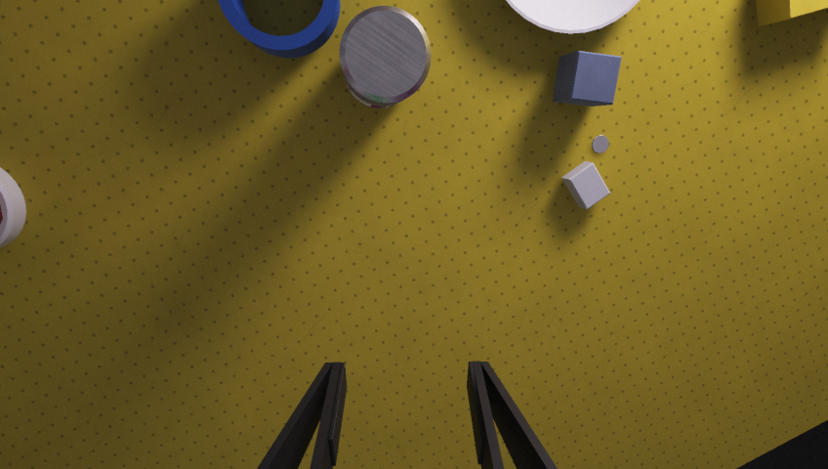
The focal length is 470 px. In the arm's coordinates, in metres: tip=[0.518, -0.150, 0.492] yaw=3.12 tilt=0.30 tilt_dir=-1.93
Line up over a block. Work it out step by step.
Block: at (586, 185)
Going straight down, the gripper lands at: (367, 176)
Error right in the image ≈ 0.222 m
Error up in the image ≈ -0.009 m
Image right, in the arm's axes = (cos(yaw), sin(yaw)) = (cos(3.12), sin(3.12)) = (-1.000, 0.022)
Image up, in the arm's axes = (-sin(yaw), cos(yaw)) = (-0.022, -1.000)
Move = error right × image right + error up × image up = 0.222 × (-1.000, 0.022) + (-0.009) × (-0.022, -1.000) = (-0.222, 0.014) m
Target = tip + move = (0.518, -0.150) + (-0.222, 0.014) = (0.296, -0.136) m
Distance to move = √((-0.222)² + 0.014²) = 0.222 m
Lined up before moving (within 0.02 m)? 0.222 ≥ 0.02, so no
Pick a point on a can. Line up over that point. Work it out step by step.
Can: at (384, 56)
Going straight down, the gripper lands at: (367, 176)
Error right in the image ≈ 0.012 m
Error up in the image ≈ 0.097 m
Image right, in the arm's axes = (cos(yaw), sin(yaw)) = (cos(3.12), sin(3.12)) = (-1.000, 0.022)
Image up, in the arm's axes = (-sin(yaw), cos(yaw)) = (-0.022, -1.000)
Move = error right × image right + error up × image up = 0.012 × (-1.000, 0.022) + 0.097 × (-0.022, -1.000) = (-0.014, -0.097) m
Target = tip + move = (0.518, -0.150) + (-0.014, -0.097) = (0.504, -0.247) m
Distance to move = √((-0.014)² + (-0.097)²) = 0.098 m
Lined up before moving (within 0.02 m)? 0.098 ≥ 0.02, so no
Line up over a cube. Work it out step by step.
Cube: at (587, 78)
Going straight down, the gripper lands at: (367, 176)
Error right in the image ≈ 0.203 m
Error up in the image ≈ 0.091 m
Image right, in the arm's axes = (cos(yaw), sin(yaw)) = (cos(3.12), sin(3.12)) = (-1.000, 0.022)
Image up, in the arm's axes = (-sin(yaw), cos(yaw)) = (-0.022, -1.000)
Move = error right × image right + error up × image up = 0.203 × (-1.000, 0.022) + 0.091 × (-0.022, -1.000) = (-0.205, -0.087) m
Target = tip + move = (0.518, -0.150) + (-0.205, -0.087) = (0.313, -0.237) m
Distance to move = √((-0.205)² + (-0.087)²) = 0.223 m
Lined up before moving (within 0.02 m)? 0.223 ≥ 0.02, so no
